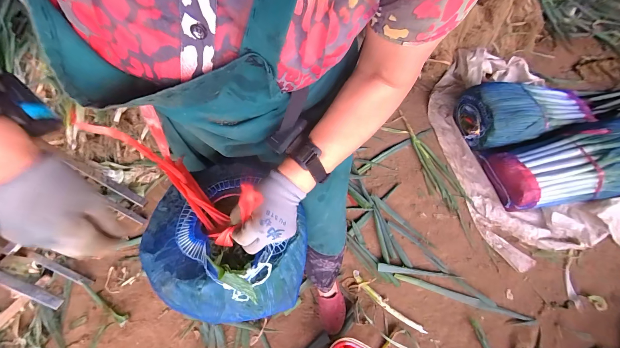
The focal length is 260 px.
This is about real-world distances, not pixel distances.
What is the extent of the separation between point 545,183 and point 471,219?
1.017 feet

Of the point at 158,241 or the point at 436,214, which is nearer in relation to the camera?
the point at 158,241

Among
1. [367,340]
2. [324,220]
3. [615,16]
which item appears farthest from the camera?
[615,16]

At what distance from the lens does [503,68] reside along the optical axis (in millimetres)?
1500

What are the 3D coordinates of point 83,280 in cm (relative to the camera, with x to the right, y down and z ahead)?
(-83.1, 39.0, 95.8)

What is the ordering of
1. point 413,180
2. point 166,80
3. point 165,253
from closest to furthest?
point 166,80 → point 165,253 → point 413,180

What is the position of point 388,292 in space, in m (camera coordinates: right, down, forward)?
(0.291, 0.439, 0.965)

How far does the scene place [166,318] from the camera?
936 millimetres

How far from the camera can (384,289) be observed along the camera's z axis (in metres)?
0.97

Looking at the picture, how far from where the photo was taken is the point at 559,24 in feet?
5.59

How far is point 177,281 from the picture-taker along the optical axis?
388 mm

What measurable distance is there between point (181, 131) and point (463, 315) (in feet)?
3.48

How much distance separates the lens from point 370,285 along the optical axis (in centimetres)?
98.0

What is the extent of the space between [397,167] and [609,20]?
1.91 metres

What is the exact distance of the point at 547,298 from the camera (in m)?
0.93

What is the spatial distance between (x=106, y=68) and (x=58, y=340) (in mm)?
1099

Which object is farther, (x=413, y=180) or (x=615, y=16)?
(x=615, y=16)

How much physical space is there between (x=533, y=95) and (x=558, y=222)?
0.59 meters

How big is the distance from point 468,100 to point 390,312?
3.389 ft

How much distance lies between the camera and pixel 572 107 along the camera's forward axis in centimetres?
123.2

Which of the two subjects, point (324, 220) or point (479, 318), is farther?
point (479, 318)

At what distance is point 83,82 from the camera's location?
21.8 cm

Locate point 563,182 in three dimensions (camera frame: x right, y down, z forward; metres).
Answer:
(1.001, 0.032, 1.032)
